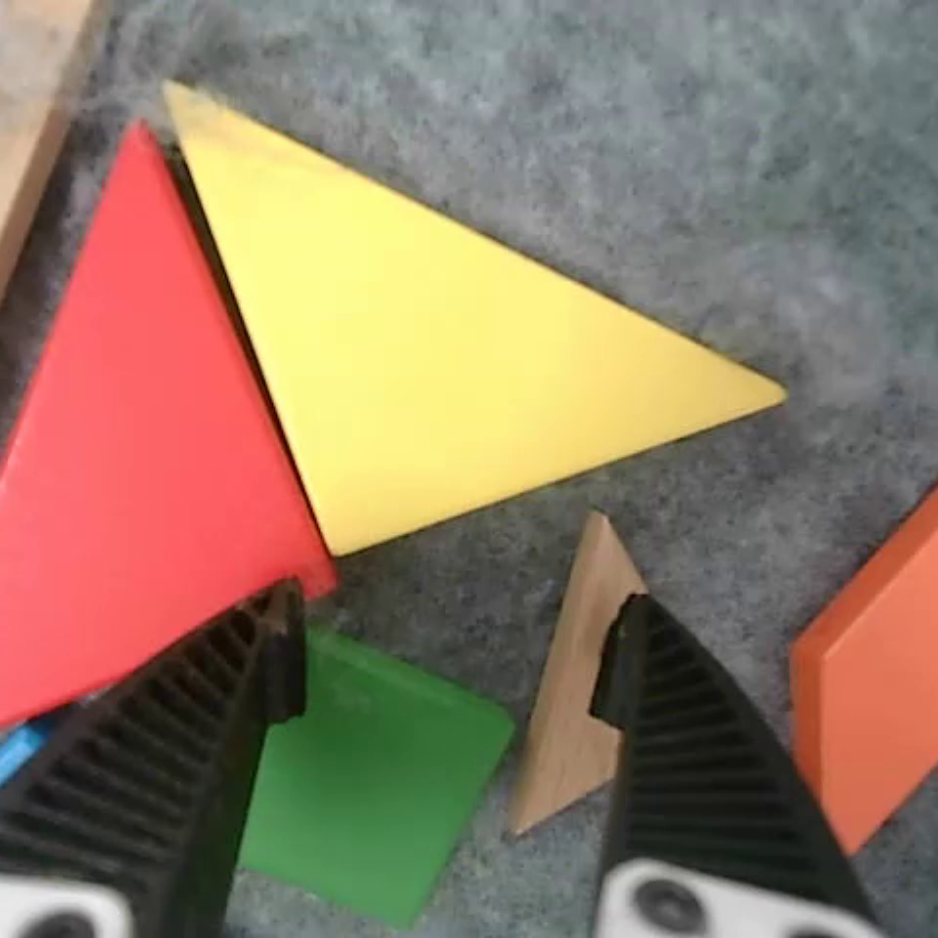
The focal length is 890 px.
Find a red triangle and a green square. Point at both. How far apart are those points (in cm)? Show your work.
Red triangle: pixel (118, 489), depth ≈ 12.2 cm
Green square: pixel (362, 772), depth ≈ 12.7 cm
Gap across the image ≈ 5.3 cm
Depth gap = 12.7 - 12.2 = 0.5 cm
Straight-line distance = √(gap across the image² + depth gap²) = √(5.3² + 0.5²) = 5.3 cm
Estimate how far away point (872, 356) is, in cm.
12.1
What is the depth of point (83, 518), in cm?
12.2
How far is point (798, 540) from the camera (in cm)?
13.8
